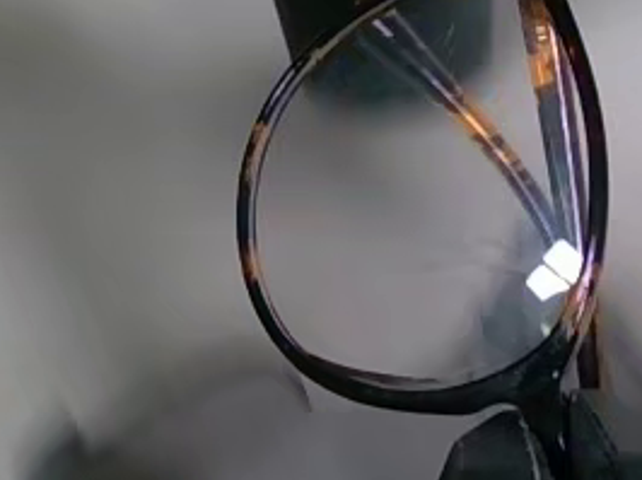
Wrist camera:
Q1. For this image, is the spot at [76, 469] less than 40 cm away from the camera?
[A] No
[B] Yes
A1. [B] Yes

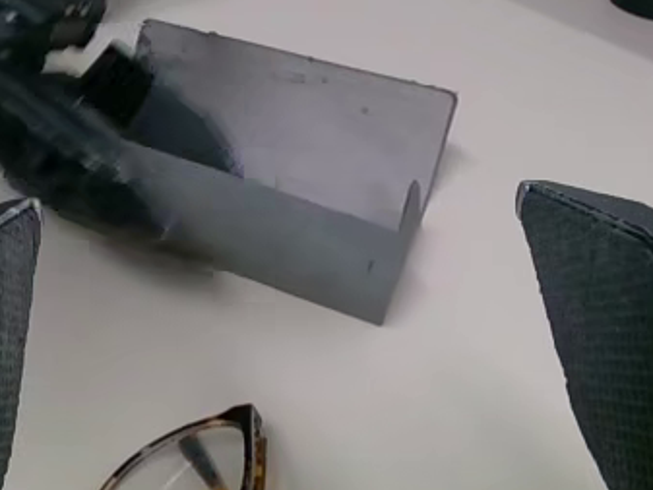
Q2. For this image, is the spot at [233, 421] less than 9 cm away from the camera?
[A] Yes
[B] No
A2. [B] No

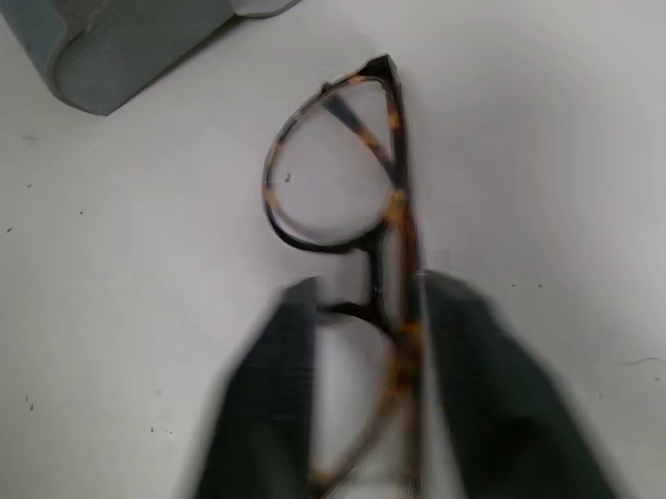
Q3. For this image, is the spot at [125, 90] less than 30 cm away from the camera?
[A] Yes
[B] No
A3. [A] Yes

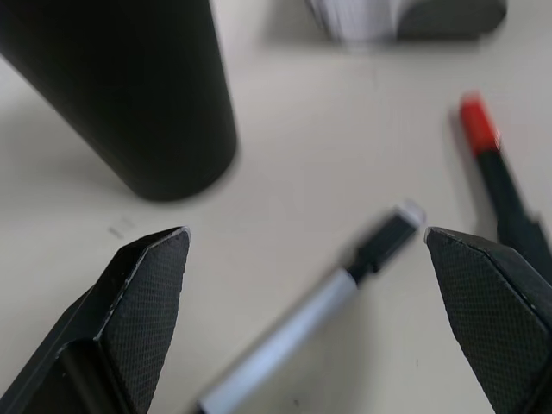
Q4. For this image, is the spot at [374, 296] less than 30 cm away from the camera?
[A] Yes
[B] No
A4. [A] Yes

